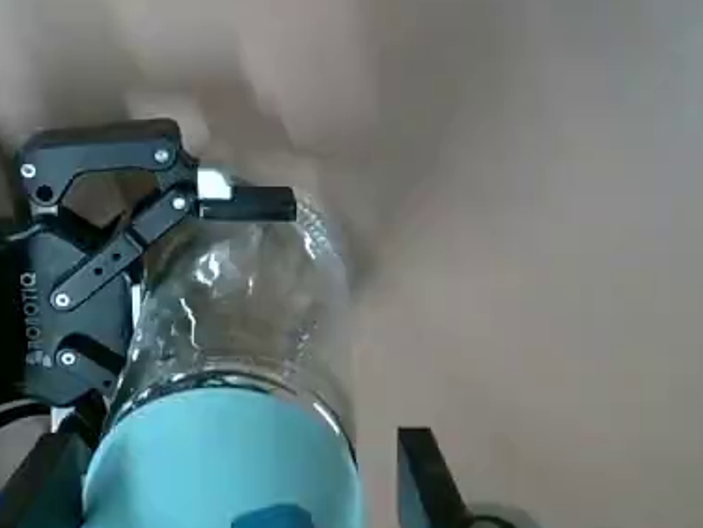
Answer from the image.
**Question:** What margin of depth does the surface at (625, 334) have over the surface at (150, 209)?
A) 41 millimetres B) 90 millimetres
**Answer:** B) 90 millimetres

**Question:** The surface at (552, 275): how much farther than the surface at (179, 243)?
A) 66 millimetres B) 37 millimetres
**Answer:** A) 66 millimetres

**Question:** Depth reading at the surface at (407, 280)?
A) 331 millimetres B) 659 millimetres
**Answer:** A) 331 millimetres

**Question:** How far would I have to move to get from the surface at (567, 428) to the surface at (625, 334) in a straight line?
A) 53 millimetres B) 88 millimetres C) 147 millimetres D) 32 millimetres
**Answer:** A) 53 millimetres

